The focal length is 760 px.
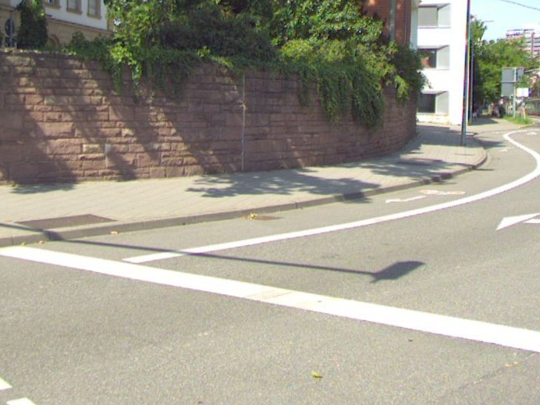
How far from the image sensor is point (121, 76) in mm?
14258

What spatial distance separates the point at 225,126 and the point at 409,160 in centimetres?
769

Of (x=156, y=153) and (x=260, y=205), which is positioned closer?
(x=260, y=205)

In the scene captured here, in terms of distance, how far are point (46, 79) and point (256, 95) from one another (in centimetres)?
547

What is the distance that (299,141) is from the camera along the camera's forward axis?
61.6ft

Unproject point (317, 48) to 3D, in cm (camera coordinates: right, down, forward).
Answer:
(144, -458, 2346)

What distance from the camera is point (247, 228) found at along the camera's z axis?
1027cm

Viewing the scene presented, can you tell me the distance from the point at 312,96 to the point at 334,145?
5.87 feet

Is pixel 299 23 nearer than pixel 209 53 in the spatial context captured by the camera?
No

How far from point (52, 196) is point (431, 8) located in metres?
56.2

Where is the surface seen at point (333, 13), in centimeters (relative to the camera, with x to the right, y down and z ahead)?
(224, -645, 2690)

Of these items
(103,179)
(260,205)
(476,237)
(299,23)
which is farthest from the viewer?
(299,23)

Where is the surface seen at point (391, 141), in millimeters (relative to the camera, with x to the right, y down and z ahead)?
(3890, -1936, 25307)

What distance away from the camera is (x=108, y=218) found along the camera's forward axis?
1011cm

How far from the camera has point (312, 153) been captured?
63.6ft

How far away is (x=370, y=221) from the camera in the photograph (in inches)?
446

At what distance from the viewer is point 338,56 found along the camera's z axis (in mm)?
21046

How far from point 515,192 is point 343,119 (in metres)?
5.98

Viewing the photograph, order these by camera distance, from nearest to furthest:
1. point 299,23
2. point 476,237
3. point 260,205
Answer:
point 476,237 → point 260,205 → point 299,23

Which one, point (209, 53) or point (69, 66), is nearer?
point (69, 66)

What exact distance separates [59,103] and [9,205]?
3139 mm

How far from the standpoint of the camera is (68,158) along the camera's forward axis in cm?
1376

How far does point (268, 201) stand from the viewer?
1256 cm
